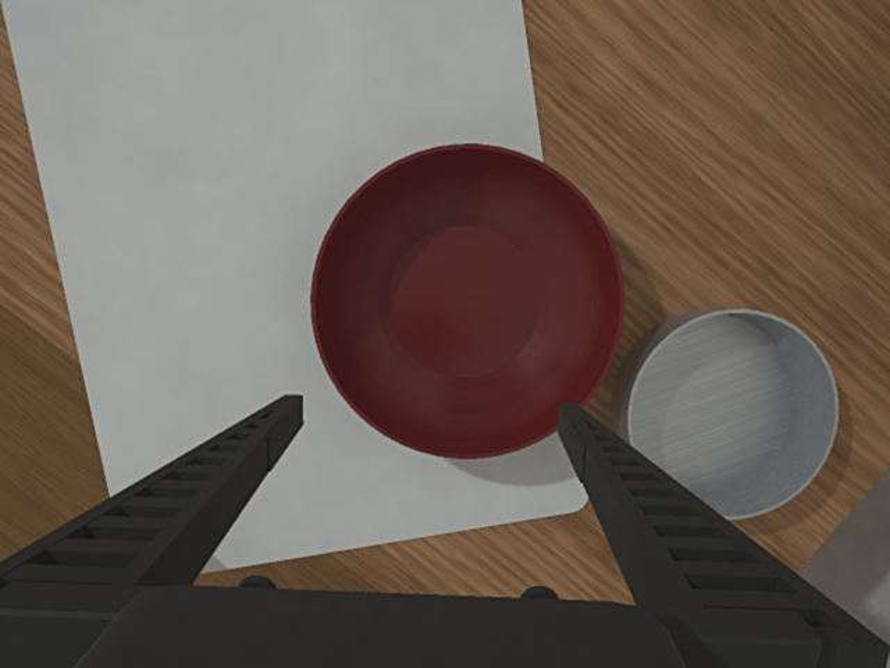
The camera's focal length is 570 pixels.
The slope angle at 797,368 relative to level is 86°.
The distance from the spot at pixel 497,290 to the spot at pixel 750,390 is 16.5 cm.
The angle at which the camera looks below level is 84°.
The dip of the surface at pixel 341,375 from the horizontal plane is 62°.
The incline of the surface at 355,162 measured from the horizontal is 0°.
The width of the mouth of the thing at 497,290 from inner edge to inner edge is 15.6 cm.
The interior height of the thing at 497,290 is 3.8 cm.
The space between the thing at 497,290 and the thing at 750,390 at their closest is 2.1 cm.
